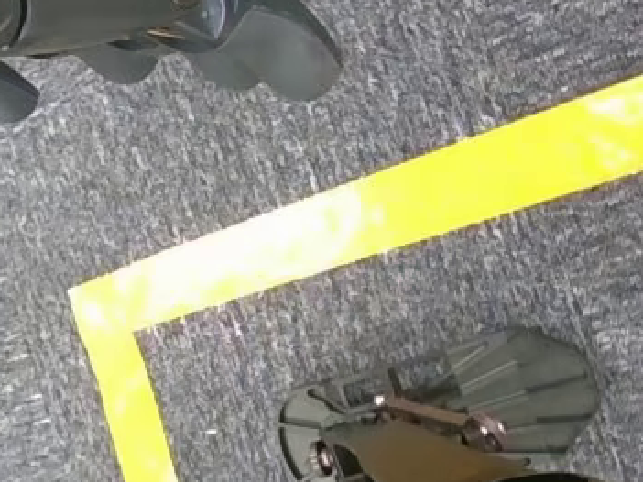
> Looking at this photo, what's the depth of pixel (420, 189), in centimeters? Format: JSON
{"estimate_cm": 50.4}
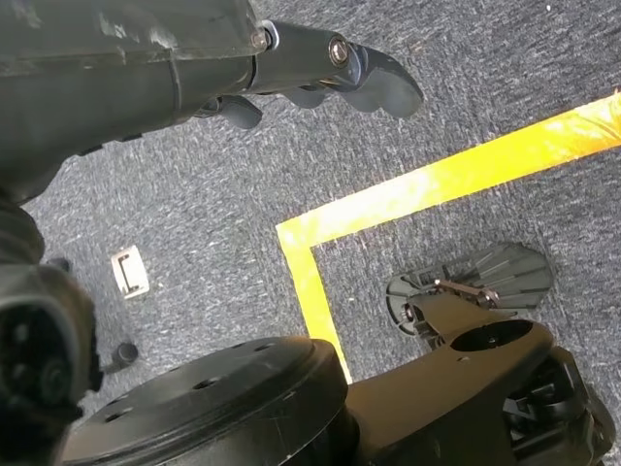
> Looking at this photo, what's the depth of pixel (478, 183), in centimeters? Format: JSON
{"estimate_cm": 46.7}
